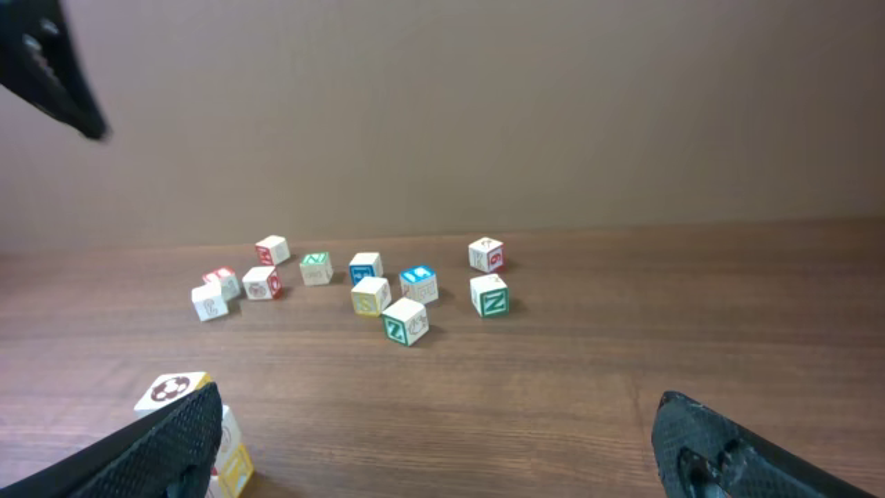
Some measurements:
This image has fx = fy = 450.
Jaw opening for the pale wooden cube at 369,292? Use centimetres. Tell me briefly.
It measures about 4.1 centimetres.
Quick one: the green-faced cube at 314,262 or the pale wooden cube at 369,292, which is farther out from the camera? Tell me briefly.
My answer is the green-faced cube.
